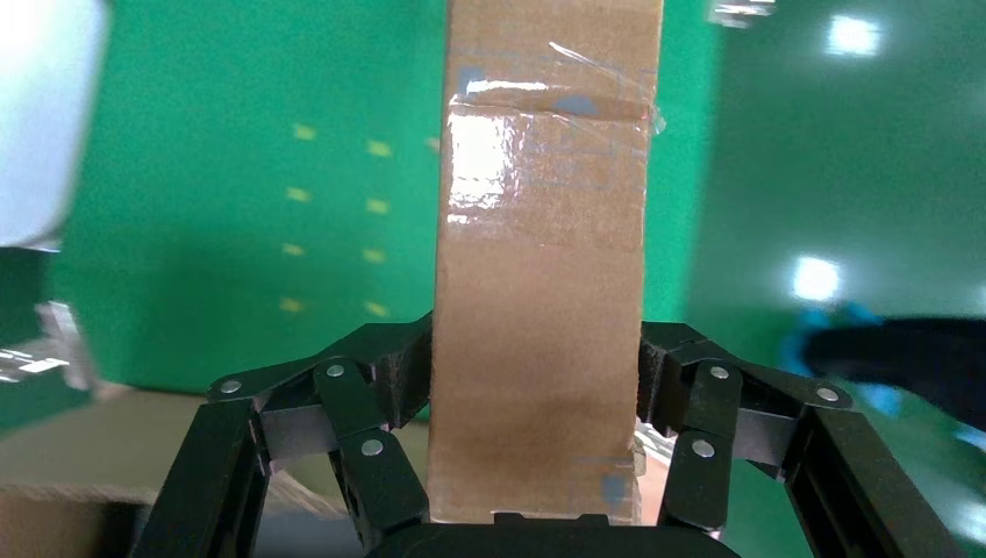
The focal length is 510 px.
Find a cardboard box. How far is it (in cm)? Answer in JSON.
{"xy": [563, 353], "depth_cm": 12.5}
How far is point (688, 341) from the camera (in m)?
0.13
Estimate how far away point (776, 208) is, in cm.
111.2
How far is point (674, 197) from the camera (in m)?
0.56
